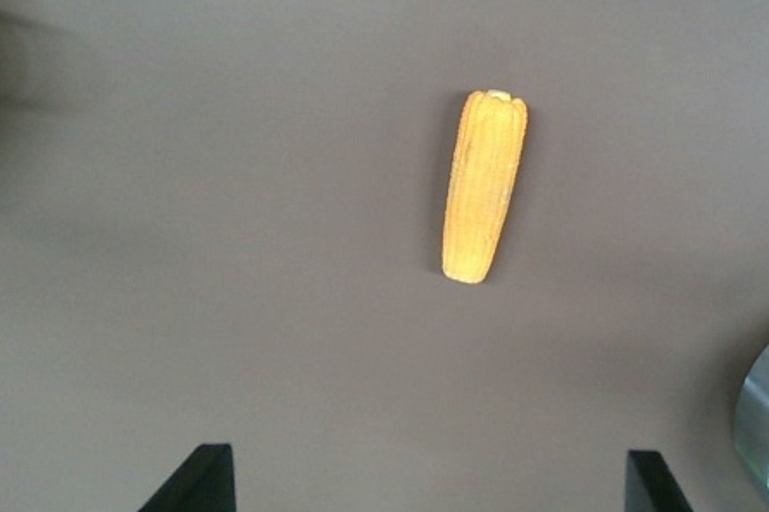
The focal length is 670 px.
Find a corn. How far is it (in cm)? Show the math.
Location: (493, 119)
Edges: (463, 282), (499, 92)
Apparent size = sqrt((499 - 463)^2 + (282 - 92)^2) = 193 px
Physical size ≈ 15.7 cm
Depth = focal length * physical size / apparent size = 670 * 15.7 / 193 = 54.5 cm
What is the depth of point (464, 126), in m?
0.514
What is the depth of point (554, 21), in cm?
53.1
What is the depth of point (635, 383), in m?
0.611
